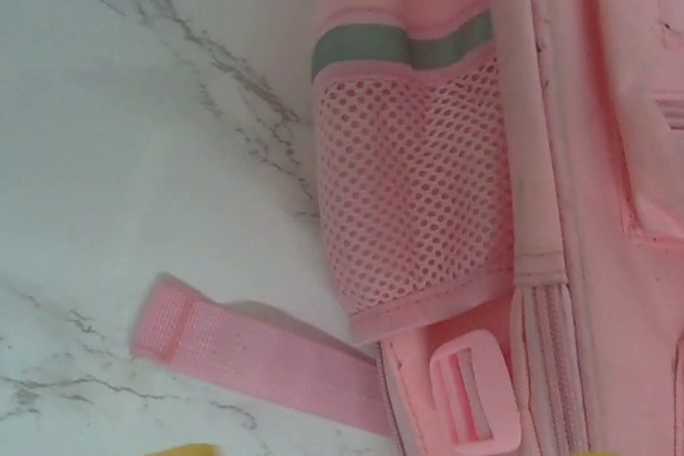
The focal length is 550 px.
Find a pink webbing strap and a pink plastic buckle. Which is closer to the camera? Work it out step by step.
Pink webbing strap: pixel (190, 334), depth ≈ 18.5 cm
Pink plastic buckle: pixel (474, 397), depth ≈ 15.7 cm
Comparison: 15.7 < 18.5
Closer: pink plastic buckle
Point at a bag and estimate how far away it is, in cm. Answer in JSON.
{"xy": [580, 170], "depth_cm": 14.4}
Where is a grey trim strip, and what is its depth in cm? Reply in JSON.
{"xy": [346, 42], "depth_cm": 14.5}
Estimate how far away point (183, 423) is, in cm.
18.5
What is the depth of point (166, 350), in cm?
18.2
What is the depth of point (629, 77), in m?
0.15
